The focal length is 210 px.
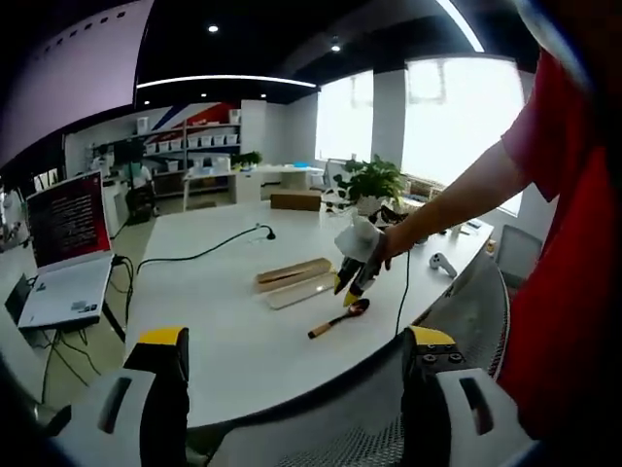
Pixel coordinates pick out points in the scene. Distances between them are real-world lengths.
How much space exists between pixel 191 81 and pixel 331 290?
603.5 cm

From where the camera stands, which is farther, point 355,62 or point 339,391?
point 355,62

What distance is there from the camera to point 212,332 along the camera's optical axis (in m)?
0.383

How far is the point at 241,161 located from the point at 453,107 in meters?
3.601

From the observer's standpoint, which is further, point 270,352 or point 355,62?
point 355,62

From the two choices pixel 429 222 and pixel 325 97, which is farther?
pixel 325 97

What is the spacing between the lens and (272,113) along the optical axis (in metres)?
5.595

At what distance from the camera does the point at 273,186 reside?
17.250 feet

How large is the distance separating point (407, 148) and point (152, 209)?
16.391 feet

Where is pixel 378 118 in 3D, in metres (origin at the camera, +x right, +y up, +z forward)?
(1.230, 1.974, 2.881)

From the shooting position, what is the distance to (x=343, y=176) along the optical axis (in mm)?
1206

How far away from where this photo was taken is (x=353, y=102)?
11.458ft

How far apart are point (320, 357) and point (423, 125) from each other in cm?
314.3

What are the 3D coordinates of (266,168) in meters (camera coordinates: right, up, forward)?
(-0.686, 1.209, 3.517)

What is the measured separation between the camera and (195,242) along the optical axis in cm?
76.2

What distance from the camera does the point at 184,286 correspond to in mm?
512

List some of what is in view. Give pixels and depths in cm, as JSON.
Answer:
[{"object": "cutlery case", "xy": [292, 276], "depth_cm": 57.8}, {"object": "wooden spoon", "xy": [337, 317], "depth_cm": 45.5}]

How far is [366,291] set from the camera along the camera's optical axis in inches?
21.53
